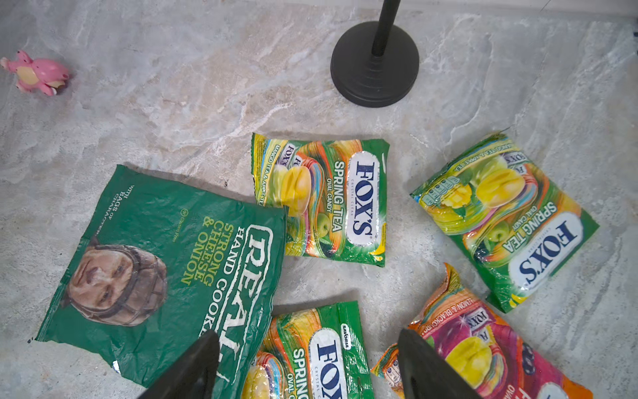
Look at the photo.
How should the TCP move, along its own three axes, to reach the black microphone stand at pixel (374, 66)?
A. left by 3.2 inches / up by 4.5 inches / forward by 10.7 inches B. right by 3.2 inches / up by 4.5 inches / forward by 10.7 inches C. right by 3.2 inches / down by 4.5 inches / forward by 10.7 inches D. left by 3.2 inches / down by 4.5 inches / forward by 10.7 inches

B. right by 3.2 inches / up by 4.5 inches / forward by 10.7 inches

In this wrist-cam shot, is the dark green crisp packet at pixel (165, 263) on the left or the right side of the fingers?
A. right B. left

B. left

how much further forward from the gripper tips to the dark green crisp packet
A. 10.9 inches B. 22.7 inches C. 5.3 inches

C. 5.3 inches

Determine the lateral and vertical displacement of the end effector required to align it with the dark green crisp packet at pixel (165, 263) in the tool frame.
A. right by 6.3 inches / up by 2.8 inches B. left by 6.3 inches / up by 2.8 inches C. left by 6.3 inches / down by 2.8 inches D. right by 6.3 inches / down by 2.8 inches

C. left by 6.3 inches / down by 2.8 inches

